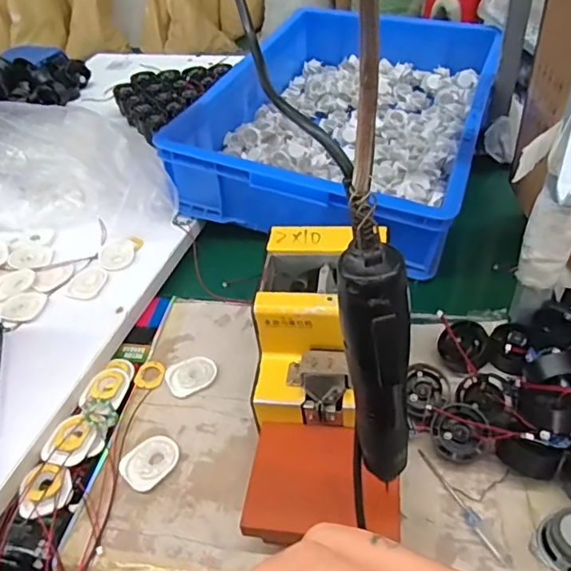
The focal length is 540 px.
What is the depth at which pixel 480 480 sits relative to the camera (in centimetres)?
50.3

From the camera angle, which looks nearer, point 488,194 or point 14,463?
point 14,463

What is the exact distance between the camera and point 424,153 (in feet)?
2.747

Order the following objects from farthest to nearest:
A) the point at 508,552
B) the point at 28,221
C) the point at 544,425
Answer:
the point at 28,221
the point at 544,425
the point at 508,552

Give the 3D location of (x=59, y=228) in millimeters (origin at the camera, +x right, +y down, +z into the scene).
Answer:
(-338, -85, 805)

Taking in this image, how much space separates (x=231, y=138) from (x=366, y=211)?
0.648 meters

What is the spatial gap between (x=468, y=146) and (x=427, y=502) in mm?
472

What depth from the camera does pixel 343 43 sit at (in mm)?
1145

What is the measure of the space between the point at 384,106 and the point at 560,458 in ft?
2.347

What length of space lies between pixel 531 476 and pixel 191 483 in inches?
12.52

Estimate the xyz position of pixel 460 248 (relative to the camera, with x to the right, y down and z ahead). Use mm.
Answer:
(312, -65, 966)

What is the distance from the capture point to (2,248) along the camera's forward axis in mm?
769

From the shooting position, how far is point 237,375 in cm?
62.8

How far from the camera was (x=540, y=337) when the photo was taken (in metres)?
0.571

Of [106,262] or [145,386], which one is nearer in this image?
[145,386]

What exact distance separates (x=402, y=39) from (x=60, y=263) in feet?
2.522

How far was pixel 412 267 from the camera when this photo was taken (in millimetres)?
710

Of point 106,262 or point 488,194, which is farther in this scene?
point 488,194

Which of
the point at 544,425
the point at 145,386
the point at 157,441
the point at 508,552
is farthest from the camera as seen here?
the point at 145,386

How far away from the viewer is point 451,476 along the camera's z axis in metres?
0.511

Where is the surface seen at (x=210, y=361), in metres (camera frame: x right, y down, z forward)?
(-0.089, 0.090, 0.640)

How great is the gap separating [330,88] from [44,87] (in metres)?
0.593

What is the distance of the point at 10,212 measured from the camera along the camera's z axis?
814 millimetres
